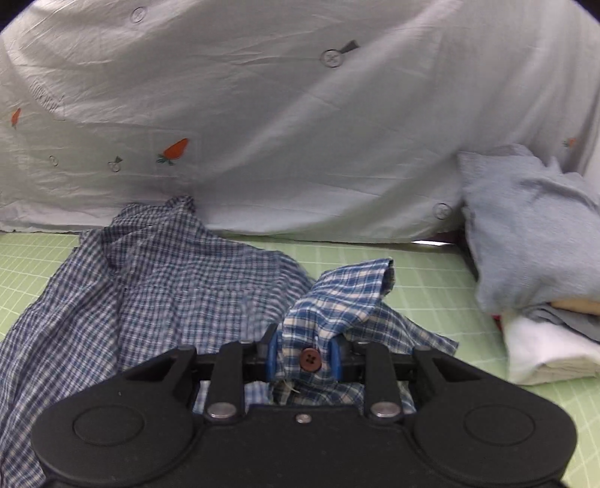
distance the surface at (521, 169) to the surface at (372, 159)	21.5 cm
d(the surface at (254, 163), the surface at (186, 317))	23.4 cm
which nearer the surface at (502, 214) or the surface at (232, 163)	the surface at (502, 214)
the surface at (521, 169) distance from lens	28.0 cm
Euclidean distance the surface at (232, 163) to the surface at (168, 324)	24.8 cm
camera-to-surface at (372, 159) distance	37.3 cm
farthest of the surface at (254, 163) and the surface at (186, 317)	the surface at (254, 163)
the surface at (168, 324) depth (from camera)	28.1 cm
